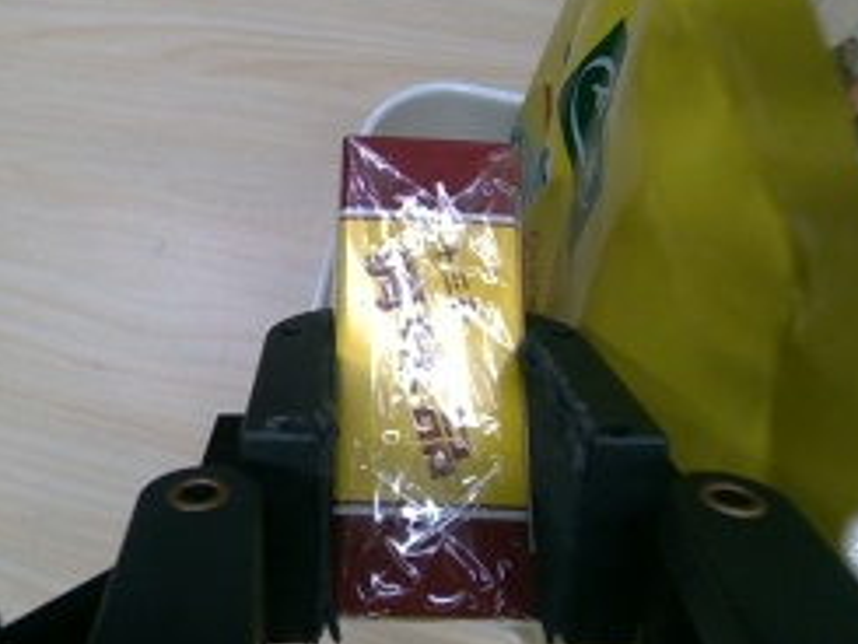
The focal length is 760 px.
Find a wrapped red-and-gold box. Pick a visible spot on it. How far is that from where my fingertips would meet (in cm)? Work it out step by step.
Where the fingertips would meet: pixel (403, 359), depth ~ 11.2 cm
Wrapped red-and-gold box: pixel (429, 369), depth ~ 9.7 cm
Forward = object depth - fingertip depth = 9.7 - 11.2 = -1.5 cm
Right of the fingertips ~ 0.2 cm
Down from the fingertips ~ 0.0 cm
Straight-line distance = sqrt(forward**2 + right**2 + down**2) = sqrt((-1.5)**2 + 0.2**2 + 0.0**2) = 1.5 cm
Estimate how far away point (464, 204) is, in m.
0.107
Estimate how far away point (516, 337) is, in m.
0.099
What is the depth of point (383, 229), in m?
0.106
